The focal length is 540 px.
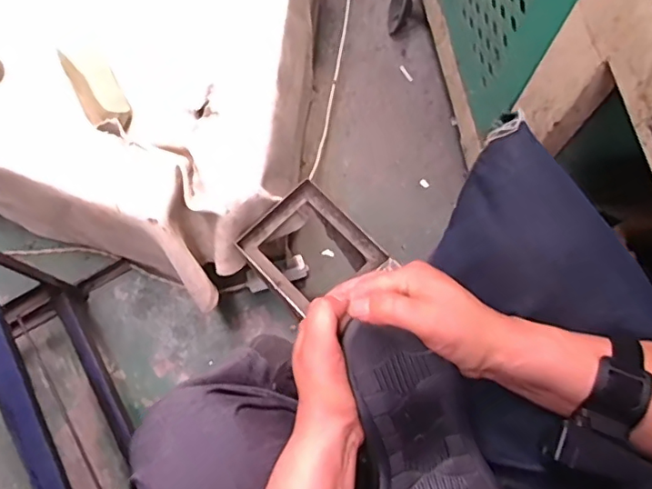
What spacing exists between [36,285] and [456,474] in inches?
38.86

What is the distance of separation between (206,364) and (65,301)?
0.322 metres

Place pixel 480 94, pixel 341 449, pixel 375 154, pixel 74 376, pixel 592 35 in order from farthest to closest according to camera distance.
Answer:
pixel 375 154, pixel 74 376, pixel 480 94, pixel 592 35, pixel 341 449

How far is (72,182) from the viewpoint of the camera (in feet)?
3.042

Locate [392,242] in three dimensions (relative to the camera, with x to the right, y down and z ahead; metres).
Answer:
(0.154, -0.005, 1.271)

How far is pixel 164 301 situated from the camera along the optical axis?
4.016 ft

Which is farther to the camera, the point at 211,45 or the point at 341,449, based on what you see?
the point at 211,45

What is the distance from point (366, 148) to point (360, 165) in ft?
0.157

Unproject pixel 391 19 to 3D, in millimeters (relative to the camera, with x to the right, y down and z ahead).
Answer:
(169, -584, 1412)

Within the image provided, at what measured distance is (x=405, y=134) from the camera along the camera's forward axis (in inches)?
53.07

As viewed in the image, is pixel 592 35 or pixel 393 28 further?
pixel 393 28

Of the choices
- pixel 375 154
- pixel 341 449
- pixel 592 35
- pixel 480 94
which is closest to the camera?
pixel 341 449

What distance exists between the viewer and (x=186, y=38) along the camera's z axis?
1138 millimetres

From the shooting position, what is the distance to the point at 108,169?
0.936 m

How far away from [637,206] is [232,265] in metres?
0.684

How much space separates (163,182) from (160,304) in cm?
38.8

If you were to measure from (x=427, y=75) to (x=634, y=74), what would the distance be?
81.7cm

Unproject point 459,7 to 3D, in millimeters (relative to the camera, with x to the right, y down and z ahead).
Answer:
(266, -473, 1090)

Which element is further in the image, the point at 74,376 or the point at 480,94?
the point at 74,376

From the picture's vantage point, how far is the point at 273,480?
0.390m

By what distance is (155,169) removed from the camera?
36.87 inches

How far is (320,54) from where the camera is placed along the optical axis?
141.0 centimetres

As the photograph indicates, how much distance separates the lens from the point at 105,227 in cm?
99.6
